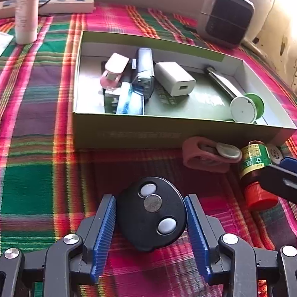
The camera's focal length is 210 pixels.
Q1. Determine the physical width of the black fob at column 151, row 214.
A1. 4.1 cm

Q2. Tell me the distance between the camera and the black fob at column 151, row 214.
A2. 11.3 cm

